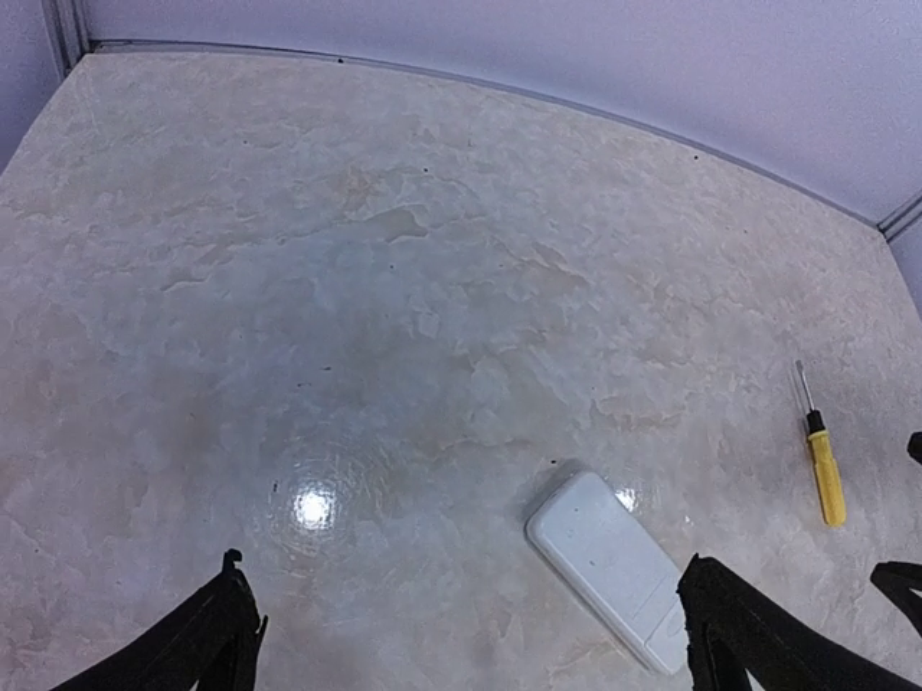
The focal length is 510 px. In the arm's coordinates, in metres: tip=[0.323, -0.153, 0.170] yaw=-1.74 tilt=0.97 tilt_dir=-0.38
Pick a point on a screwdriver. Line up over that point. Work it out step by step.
Screwdriver: at (817, 435)
Where the gripper would land: (375, 595)
Gap right in the image ≈ 0.353 m
Gap up in the image ≈ 0.095 m
Image right, in the arm's axes = (cos(yaw), sin(yaw)) = (cos(-1.74), sin(-1.74)) = (-0.168, -0.986)
Image up, in the arm's axes = (-sin(yaw), cos(yaw)) = (0.986, -0.168)
Move = gap right × image right + gap up × image up = 0.353 × (-0.168, -0.986) + 0.095 × (0.986, -0.168) = (0.034, -0.364) m
Target = tip + move = (0.323, -0.153) + (0.034, -0.364) = (0.357, -0.517) m
Length of the move = √(0.034² + (-0.364)²) = 0.366 m
Already lined up (within 0.02 m)? 0.366 ≥ 0.02, so no
